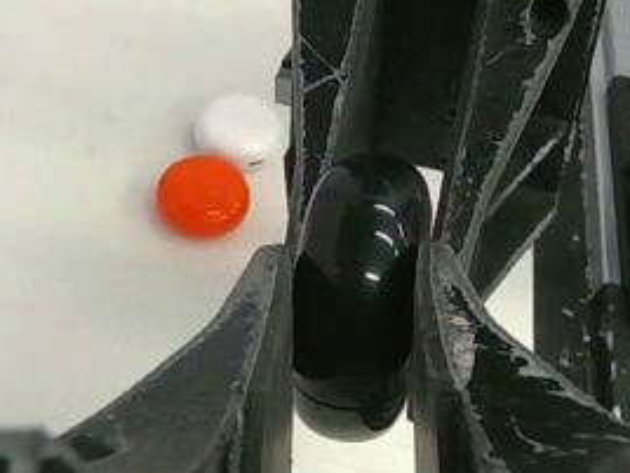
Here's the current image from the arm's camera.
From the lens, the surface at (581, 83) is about 202mm away.
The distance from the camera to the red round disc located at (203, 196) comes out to 479mm.
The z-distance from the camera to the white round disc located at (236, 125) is 512mm.
